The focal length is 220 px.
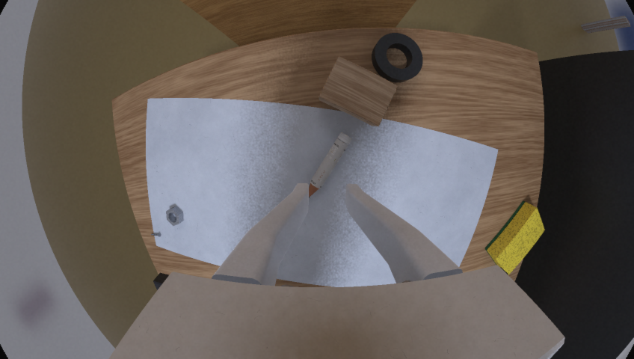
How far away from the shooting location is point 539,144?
0.806 feet

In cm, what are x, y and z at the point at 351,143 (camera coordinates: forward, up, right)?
(26.4, 4.3, 4.1)

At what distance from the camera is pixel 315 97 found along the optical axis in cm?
25.2

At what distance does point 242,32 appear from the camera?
77.6 centimetres

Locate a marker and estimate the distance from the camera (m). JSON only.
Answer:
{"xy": [329, 162], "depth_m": 0.255}

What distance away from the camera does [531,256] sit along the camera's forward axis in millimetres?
359

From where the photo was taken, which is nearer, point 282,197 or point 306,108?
point 306,108

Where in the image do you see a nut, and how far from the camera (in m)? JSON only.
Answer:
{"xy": [172, 217], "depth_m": 0.296}

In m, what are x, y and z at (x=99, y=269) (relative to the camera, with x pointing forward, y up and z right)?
(1.446, -0.984, -2.372)

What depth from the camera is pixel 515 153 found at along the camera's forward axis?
0.254m

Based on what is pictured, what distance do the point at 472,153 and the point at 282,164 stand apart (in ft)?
0.858

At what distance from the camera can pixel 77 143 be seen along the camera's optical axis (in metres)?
1.095

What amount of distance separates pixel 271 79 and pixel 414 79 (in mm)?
178

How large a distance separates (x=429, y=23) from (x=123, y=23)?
78.00 inches

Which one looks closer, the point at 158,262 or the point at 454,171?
the point at 454,171

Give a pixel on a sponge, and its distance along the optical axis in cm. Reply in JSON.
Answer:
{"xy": [516, 237], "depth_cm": 24.9}

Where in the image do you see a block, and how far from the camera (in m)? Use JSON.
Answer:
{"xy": [357, 92], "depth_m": 0.212}

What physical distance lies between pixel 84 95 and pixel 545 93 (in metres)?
2.538

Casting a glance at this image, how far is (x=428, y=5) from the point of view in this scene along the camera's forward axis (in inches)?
32.55

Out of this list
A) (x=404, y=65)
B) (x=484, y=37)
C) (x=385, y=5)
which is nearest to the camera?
(x=404, y=65)

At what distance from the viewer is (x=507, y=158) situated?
25.7 cm
